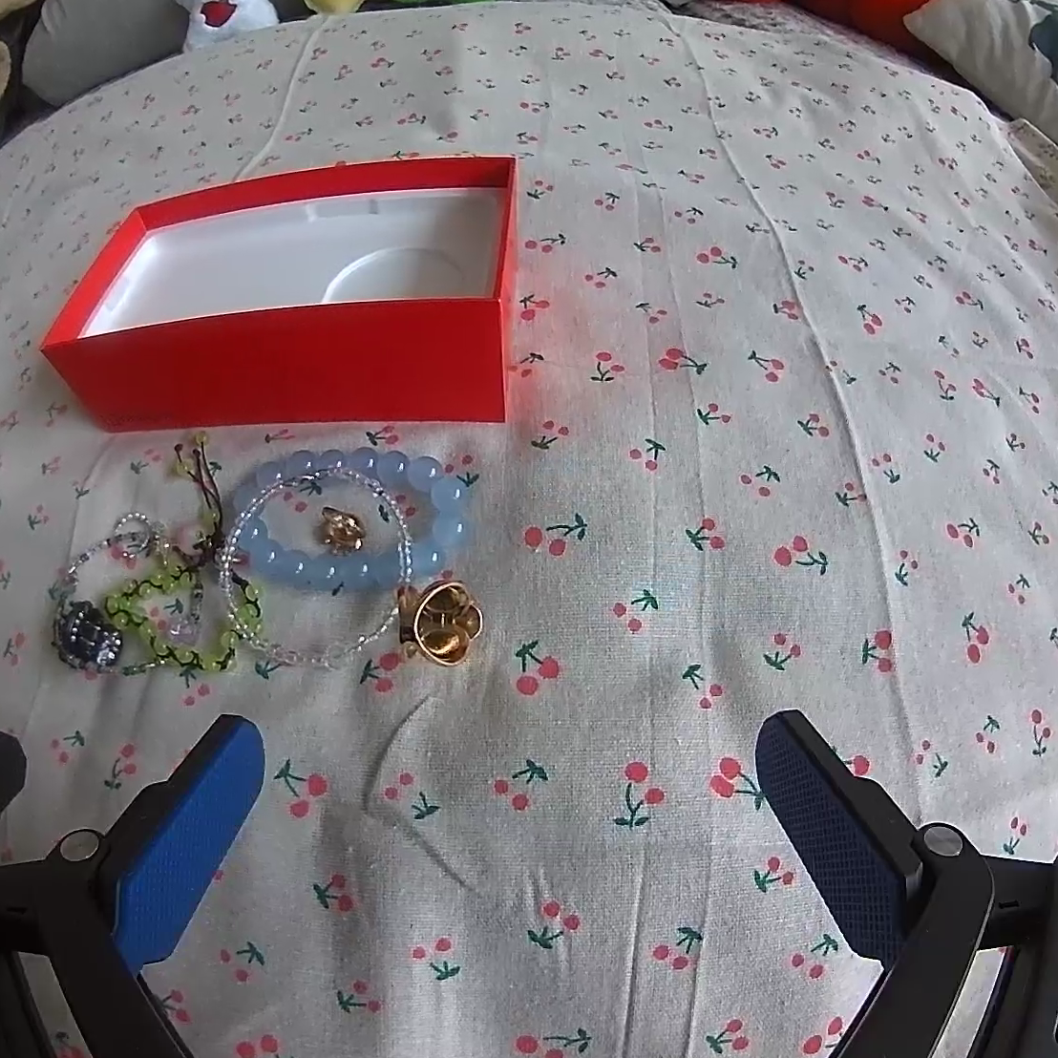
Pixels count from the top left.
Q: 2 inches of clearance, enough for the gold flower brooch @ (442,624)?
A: yes
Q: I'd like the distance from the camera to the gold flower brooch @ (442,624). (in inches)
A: 6.7 inches
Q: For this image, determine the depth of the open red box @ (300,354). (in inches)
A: 6.8 inches
